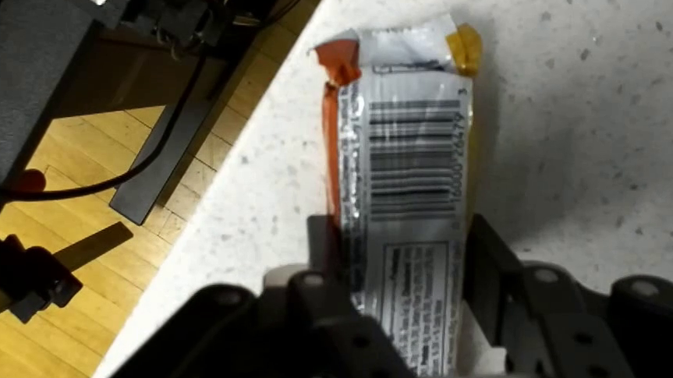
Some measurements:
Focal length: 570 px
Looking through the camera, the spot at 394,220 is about 15.7cm away.
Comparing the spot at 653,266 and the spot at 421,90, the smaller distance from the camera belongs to the spot at 421,90.
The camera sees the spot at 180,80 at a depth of 72.8cm.
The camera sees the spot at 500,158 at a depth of 17.7cm.
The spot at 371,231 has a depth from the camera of 15.7cm.
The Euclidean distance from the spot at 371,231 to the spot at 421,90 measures 4.0cm.
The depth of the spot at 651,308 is 11.9cm.
